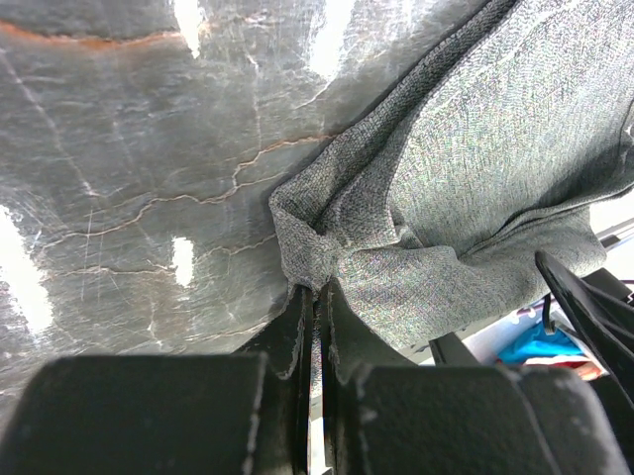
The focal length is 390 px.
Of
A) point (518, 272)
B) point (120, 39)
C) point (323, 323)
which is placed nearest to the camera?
point (120, 39)

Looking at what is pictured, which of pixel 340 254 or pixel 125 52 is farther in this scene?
pixel 340 254

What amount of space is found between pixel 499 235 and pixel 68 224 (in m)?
0.211

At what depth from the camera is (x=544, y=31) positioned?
0.121m

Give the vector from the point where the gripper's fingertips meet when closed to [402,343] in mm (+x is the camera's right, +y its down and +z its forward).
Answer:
(41, 34, 43)

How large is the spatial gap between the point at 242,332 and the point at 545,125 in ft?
0.521

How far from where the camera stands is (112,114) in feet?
0.241

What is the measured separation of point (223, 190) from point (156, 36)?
0.136ft

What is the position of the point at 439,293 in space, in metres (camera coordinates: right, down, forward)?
(0.056, 0.026, 0.185)

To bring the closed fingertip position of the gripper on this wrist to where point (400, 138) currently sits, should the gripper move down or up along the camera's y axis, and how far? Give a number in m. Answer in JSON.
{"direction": "up", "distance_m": 0.049}

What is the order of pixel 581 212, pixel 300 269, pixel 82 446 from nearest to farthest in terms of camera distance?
pixel 82 446 → pixel 300 269 → pixel 581 212

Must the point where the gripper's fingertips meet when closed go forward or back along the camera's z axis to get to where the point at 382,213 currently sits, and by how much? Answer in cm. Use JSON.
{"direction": "back", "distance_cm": 1.9}

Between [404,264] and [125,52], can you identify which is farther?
[404,264]

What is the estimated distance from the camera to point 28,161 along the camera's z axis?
2.81 inches

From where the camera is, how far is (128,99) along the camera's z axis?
73mm

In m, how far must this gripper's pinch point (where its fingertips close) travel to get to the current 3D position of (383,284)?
0.033

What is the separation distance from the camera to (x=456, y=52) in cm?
10.8

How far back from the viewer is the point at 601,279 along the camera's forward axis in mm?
450

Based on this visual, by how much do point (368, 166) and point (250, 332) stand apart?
3.53 inches

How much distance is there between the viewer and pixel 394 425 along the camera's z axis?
1.17 inches

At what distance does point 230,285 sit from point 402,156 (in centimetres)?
7.2

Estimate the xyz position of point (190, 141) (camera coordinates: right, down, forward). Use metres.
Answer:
(-0.029, -0.022, 0.086)

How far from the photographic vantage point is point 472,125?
13.8 centimetres

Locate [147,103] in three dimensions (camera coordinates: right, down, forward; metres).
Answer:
(-0.034, -0.027, 0.075)

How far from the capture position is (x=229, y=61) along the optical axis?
0.256ft

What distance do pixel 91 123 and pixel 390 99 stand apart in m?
0.075

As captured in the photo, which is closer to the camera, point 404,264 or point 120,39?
point 120,39
